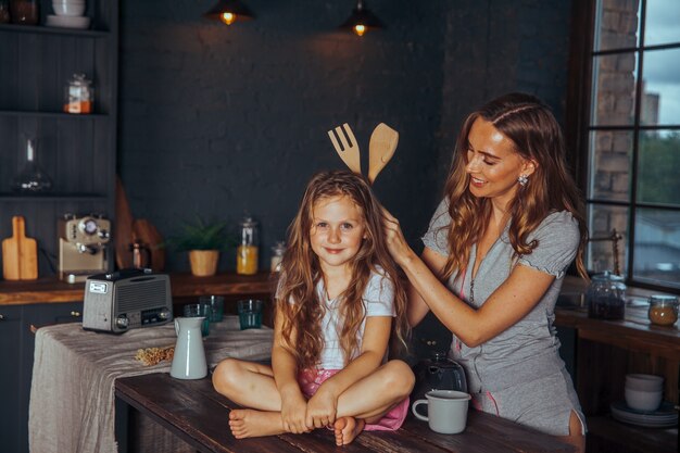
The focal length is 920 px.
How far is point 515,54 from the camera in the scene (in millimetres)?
5023

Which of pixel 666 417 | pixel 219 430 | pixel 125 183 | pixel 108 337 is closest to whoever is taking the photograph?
pixel 219 430

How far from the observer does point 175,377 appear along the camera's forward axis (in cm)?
249

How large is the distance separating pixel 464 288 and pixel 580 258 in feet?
0.96

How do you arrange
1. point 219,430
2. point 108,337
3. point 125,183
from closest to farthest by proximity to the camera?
point 219,430, point 108,337, point 125,183

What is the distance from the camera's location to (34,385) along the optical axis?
10.2 ft

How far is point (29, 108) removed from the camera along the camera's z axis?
4.52 metres

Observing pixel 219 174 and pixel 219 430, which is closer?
pixel 219 430

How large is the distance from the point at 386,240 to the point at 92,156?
9.20 feet

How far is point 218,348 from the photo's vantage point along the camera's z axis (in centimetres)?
283

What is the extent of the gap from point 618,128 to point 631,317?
1271 millimetres

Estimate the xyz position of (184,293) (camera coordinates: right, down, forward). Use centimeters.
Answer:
(-76, 33, 449)

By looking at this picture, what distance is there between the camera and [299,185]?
5305 millimetres

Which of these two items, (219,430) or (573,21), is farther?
(573,21)

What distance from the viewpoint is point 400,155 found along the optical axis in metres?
5.59

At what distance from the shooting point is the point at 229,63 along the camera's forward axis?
505 centimetres

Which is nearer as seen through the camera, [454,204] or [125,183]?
[454,204]

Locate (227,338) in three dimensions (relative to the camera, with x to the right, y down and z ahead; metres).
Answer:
(-0.36, 0.36, 2.96)

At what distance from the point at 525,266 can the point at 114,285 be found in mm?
1533

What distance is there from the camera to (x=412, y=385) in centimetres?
200

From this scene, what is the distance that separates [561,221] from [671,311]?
5.99ft

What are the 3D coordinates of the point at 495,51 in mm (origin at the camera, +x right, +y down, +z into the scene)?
(876, -983, 5176)

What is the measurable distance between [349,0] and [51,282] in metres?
2.36
